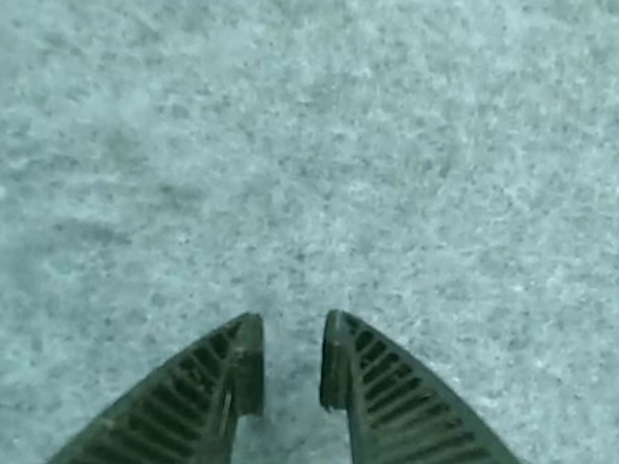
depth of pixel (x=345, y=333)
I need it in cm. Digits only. 12.1
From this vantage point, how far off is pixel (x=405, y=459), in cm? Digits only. 8.8
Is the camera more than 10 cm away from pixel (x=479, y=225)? Yes
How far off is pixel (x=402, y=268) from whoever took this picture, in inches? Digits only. 6.9
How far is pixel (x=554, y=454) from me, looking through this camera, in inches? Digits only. 6.8
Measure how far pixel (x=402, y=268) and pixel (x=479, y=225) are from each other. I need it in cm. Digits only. 2.6
